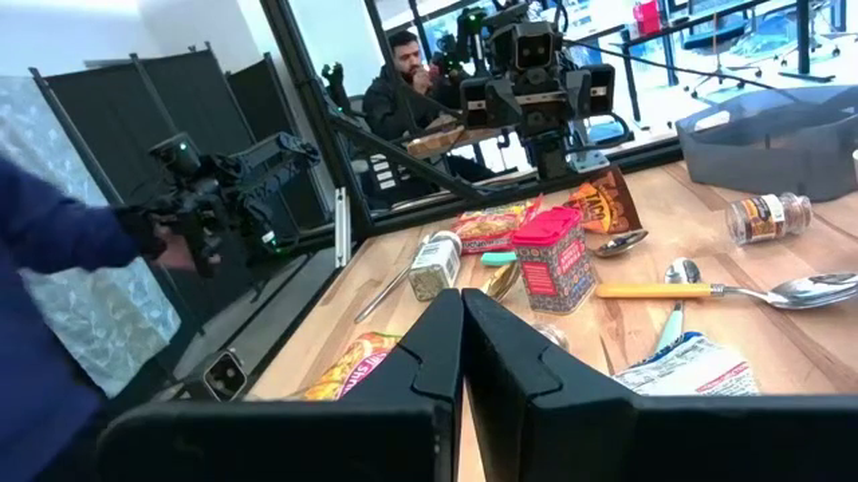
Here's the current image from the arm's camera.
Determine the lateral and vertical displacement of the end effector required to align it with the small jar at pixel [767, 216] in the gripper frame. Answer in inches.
11.7 to the right, then 2.5 down
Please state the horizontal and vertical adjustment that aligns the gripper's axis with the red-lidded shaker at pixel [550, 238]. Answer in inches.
3.8 to the right, then 3.2 down
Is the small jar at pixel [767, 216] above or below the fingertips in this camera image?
above
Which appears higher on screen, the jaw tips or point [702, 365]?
the jaw tips
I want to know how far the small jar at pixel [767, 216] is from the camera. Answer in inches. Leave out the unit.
15.5
